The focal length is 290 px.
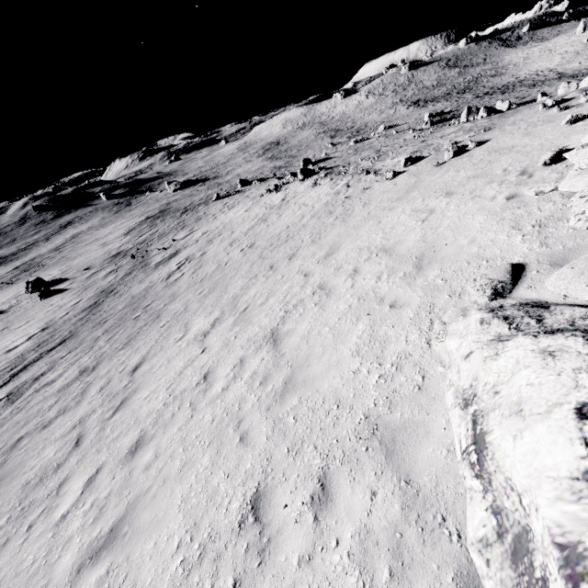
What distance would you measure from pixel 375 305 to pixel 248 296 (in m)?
5.50

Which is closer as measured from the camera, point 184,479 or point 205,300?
point 184,479

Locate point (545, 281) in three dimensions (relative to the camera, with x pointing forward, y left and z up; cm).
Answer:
(488, -417, 21)

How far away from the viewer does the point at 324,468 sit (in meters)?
4.50

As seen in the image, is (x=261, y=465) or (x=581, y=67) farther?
(x=581, y=67)

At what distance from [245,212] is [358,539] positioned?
25145mm

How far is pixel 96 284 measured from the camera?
23359mm

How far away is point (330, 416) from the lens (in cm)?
517

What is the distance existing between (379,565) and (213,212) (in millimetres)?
35194

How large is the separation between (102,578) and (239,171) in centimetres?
6972

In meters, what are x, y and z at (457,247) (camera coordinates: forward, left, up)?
(6.93, -3.86, 1.09)

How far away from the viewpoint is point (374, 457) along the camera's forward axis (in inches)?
166

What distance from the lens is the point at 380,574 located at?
3207 millimetres

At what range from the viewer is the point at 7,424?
1068 cm

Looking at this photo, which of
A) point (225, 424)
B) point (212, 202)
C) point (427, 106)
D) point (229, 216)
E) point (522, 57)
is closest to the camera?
point (225, 424)

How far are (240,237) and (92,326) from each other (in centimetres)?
978

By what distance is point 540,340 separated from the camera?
133 inches

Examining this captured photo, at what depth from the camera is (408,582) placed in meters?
3.04

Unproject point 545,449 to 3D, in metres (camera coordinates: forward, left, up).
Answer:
(2.48, -2.12, -1.32)

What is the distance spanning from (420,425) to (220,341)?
21.5 feet

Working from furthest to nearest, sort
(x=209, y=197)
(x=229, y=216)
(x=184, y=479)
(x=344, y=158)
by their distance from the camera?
(x=209, y=197) → (x=344, y=158) → (x=229, y=216) → (x=184, y=479)

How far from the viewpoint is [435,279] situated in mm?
6441

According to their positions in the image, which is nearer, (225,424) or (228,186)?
(225,424)
